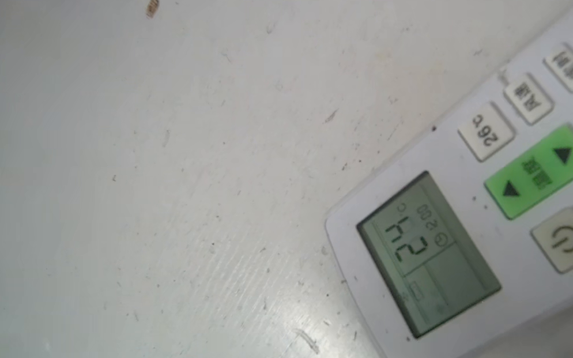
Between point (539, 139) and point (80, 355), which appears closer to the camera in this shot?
point (539, 139)

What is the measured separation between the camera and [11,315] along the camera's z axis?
298 mm

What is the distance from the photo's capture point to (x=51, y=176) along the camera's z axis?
0.29 meters

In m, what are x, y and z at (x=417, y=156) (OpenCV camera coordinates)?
(0.044, -0.007, 0.124)

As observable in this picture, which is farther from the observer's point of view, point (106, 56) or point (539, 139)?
point (106, 56)

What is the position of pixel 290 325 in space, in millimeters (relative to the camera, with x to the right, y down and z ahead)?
(2, 53, 146)

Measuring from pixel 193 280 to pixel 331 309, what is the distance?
0.08 m

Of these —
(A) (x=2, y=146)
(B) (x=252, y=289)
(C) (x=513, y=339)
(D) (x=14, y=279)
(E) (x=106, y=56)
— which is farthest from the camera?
(A) (x=2, y=146)

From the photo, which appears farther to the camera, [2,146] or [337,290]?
[2,146]

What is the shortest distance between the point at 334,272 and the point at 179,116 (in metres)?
0.12

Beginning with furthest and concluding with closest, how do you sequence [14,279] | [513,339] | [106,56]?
1. [14,279]
2. [106,56]
3. [513,339]

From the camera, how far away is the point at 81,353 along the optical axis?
23.2 cm

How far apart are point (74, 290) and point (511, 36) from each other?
26.3 cm

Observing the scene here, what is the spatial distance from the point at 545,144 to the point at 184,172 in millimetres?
156

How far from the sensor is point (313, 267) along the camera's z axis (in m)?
0.14

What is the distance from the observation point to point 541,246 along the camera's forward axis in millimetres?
98

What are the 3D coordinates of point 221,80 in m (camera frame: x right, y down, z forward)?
(-0.029, -0.044, 0.191)

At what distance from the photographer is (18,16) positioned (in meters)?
0.38

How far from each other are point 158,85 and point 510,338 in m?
0.20

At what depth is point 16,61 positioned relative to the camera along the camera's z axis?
1.202 ft

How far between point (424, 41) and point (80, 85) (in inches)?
9.58

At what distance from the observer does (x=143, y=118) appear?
229mm

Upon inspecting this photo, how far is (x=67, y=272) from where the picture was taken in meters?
0.26
